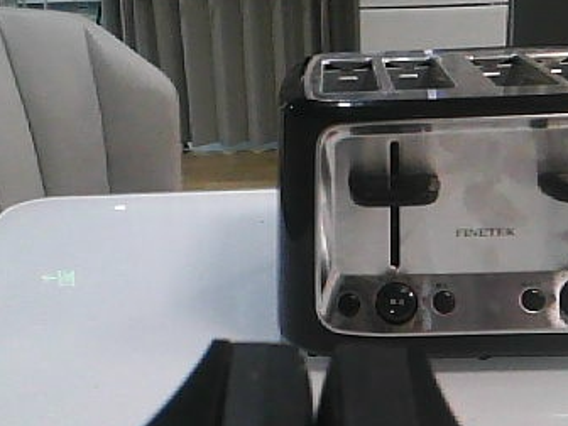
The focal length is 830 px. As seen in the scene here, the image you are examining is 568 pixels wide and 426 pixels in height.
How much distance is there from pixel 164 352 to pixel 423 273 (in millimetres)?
191

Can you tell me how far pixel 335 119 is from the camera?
49.5cm

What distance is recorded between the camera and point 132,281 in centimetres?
70.5

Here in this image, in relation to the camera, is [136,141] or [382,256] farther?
[136,141]

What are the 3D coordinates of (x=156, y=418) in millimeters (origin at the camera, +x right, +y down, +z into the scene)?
(-14, 23, 95)

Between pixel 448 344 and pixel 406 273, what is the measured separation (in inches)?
2.06

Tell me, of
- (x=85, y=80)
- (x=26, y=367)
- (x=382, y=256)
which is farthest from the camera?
(x=85, y=80)

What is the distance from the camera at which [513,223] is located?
0.507 meters

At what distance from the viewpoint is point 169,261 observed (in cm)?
74.8

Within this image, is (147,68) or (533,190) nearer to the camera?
(533,190)

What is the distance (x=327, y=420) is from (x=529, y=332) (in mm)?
444

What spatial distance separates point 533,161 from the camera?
0.494 meters

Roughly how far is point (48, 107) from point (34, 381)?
1139mm

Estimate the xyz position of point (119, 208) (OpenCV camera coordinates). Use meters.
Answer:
(-0.177, -0.005, 0.902)

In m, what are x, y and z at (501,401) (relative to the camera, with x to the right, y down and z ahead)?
(0.131, 0.113, 0.495)

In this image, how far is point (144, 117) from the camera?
5.429 feet

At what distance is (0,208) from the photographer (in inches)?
61.52

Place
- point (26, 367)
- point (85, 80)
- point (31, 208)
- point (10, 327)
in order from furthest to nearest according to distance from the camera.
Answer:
point (85, 80) > point (31, 208) > point (10, 327) > point (26, 367)

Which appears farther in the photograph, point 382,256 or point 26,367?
point 26,367

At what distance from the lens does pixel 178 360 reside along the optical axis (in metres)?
0.568

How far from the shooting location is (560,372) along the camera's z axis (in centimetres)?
52.3

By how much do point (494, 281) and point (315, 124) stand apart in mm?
150

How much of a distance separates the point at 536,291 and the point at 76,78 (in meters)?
1.290
